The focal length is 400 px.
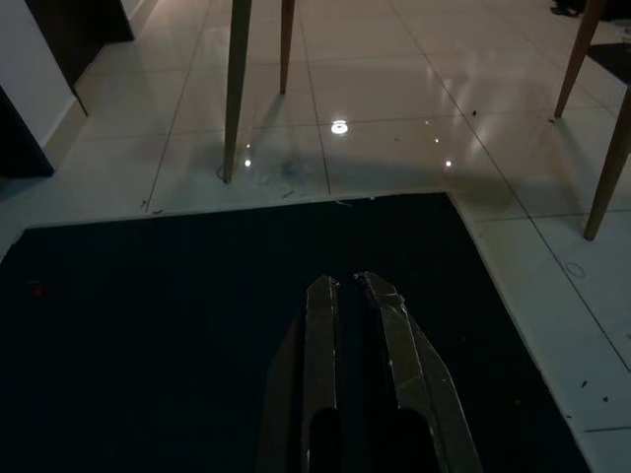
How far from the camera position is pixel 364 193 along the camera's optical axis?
3.936 feet

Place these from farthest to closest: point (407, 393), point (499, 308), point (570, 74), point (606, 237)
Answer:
point (570, 74), point (606, 237), point (499, 308), point (407, 393)

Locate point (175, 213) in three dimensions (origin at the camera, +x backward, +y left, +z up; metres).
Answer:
(-1.131, 0.405, 0.060)

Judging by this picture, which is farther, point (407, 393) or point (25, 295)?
point (25, 295)

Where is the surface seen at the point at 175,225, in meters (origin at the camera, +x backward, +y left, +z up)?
(-1.100, 0.396, 0.026)

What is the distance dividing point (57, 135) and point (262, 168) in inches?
26.34

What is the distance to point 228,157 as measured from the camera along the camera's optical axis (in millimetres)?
1183

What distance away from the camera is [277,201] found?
117.0cm

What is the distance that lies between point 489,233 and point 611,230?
344 mm

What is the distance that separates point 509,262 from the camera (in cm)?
103.3

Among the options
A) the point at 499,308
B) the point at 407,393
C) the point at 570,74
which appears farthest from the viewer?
the point at 570,74

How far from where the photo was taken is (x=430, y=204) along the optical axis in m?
1.174

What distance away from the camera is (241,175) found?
4.103 feet

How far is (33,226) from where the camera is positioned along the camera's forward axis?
43.00 inches

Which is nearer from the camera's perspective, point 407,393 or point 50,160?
point 407,393

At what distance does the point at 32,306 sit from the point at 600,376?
49.31 inches

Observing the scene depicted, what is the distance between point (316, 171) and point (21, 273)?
2.718 feet

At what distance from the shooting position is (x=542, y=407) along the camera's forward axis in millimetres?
793

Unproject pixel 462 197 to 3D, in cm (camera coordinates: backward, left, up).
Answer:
(-119.7, -42.2, 11.0)

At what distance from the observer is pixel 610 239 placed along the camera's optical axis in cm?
109.1

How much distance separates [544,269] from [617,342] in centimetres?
21.7

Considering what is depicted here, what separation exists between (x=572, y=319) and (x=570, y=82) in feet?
2.906

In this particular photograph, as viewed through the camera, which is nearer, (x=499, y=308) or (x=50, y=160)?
(x=499, y=308)
